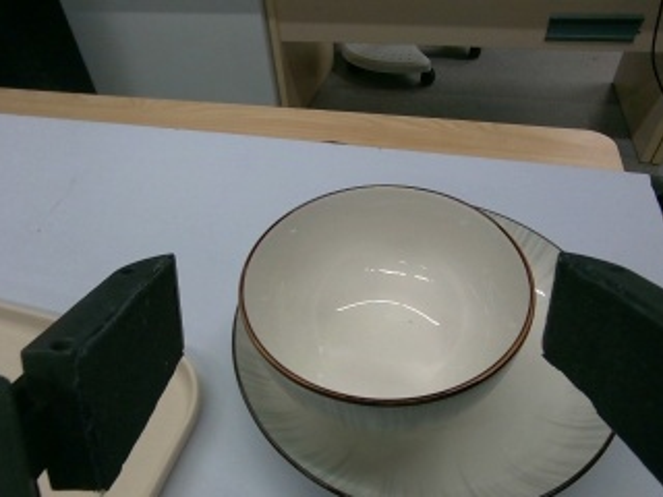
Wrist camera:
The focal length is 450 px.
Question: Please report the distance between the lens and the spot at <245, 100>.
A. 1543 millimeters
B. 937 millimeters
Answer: A

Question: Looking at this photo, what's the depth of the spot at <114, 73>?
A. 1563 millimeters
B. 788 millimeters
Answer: A

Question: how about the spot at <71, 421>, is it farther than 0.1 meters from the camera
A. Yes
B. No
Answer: B

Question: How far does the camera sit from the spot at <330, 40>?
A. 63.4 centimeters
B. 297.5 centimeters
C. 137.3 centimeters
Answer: C

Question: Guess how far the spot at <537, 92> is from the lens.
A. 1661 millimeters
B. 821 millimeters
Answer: A

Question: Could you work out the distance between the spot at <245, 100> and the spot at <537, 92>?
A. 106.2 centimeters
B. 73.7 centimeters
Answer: A

